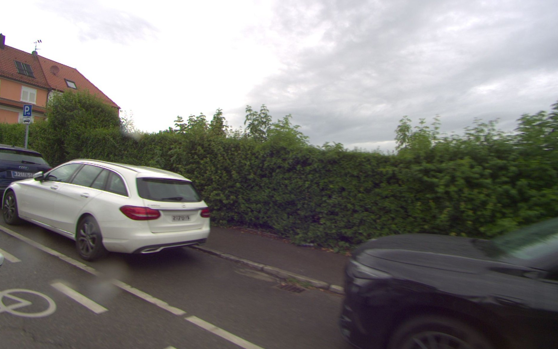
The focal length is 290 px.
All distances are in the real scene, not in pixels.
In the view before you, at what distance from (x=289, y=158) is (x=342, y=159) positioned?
52.0 inches

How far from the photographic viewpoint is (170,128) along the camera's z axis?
150ft

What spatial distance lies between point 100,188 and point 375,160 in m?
5.17

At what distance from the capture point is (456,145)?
17.4 feet

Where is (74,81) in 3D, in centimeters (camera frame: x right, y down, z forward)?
(-2857, -1248, 4101)

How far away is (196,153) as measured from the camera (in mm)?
8562

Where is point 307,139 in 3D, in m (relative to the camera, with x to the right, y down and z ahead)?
(0.79, -0.94, 8.29)

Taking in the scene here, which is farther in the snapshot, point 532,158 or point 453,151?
point 453,151

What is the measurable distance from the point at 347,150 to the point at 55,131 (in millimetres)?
12420

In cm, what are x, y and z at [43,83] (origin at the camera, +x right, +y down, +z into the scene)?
(-2915, -1085, 3640)

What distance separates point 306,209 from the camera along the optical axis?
7.05 metres

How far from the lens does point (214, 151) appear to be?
27.3ft

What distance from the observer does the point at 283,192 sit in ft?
24.0

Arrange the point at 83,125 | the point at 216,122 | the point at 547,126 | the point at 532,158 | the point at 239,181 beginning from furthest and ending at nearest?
the point at 83,125, the point at 216,122, the point at 239,181, the point at 547,126, the point at 532,158

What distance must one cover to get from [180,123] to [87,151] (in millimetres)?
5264

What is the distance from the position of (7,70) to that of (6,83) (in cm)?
221

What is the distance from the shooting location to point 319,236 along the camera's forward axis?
6682mm

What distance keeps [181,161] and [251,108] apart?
102 inches

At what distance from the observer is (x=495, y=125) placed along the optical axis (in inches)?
208

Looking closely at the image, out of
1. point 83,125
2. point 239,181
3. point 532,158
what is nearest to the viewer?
point 532,158

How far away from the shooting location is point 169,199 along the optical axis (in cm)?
442

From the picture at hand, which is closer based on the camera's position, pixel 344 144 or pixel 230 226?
pixel 344 144

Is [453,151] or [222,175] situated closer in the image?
[453,151]
